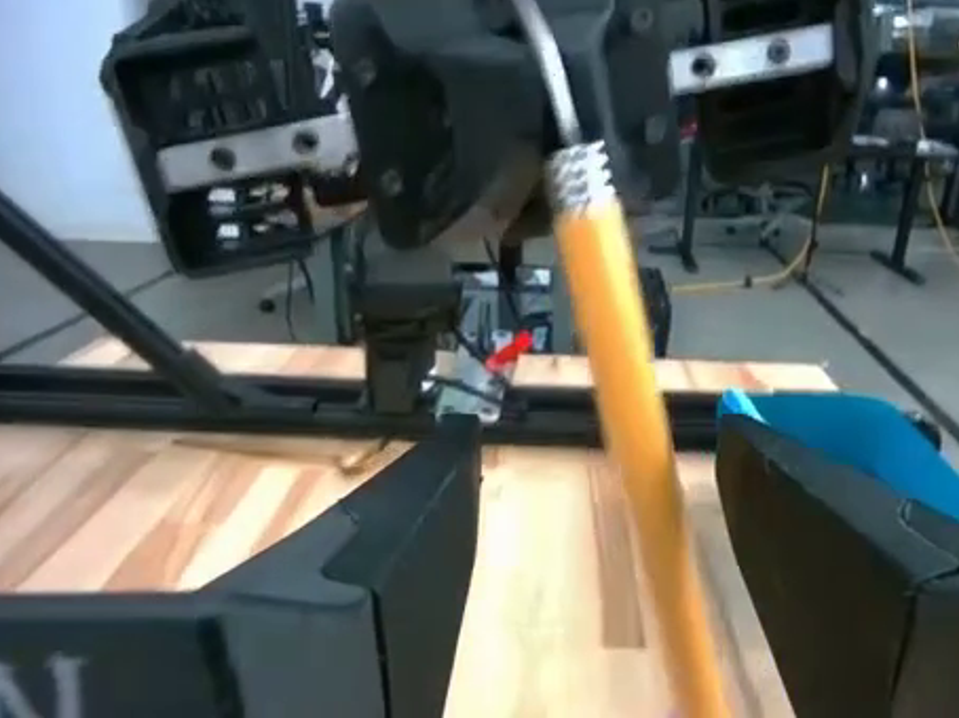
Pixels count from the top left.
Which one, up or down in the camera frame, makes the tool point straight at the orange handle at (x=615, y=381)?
Up.
